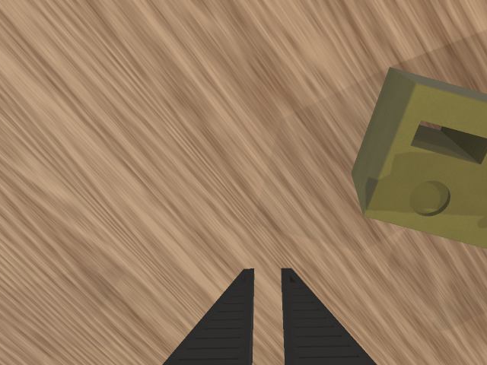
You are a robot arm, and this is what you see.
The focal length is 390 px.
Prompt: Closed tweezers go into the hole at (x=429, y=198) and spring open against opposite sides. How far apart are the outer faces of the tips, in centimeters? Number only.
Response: 2.0

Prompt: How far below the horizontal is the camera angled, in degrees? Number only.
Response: 65

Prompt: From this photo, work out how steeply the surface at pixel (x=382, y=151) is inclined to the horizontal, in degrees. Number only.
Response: 90

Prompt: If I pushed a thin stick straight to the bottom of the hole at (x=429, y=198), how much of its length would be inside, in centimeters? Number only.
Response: 0.3

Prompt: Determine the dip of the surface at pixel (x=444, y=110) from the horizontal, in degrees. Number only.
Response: 0

